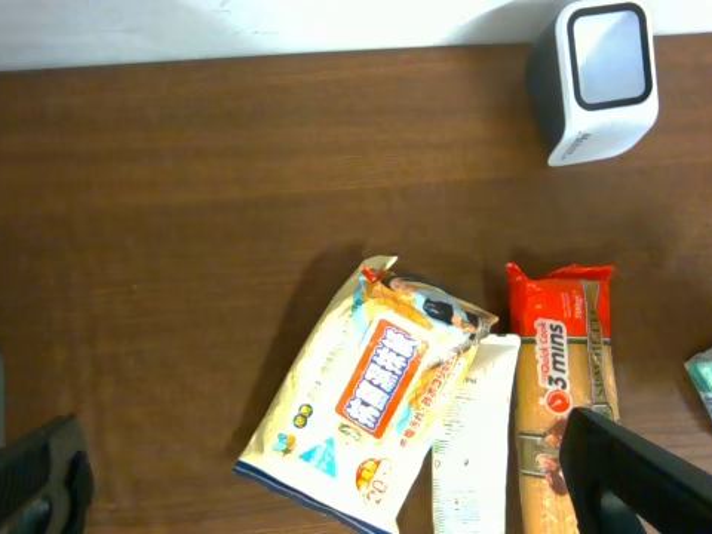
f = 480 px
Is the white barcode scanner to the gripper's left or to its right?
right
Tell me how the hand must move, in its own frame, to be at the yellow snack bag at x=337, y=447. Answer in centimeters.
right: 0.7, down: 21.4, forward: 20.1
